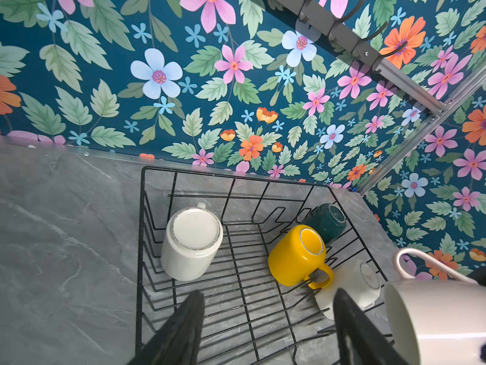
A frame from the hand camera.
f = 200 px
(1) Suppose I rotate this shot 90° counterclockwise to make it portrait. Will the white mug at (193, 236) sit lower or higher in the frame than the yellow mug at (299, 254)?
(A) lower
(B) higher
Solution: (A) lower
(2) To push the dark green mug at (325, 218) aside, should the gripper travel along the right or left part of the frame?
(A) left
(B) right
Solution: (B) right
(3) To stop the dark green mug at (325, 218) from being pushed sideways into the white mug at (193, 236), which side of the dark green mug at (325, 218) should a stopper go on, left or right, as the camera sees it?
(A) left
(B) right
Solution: (A) left
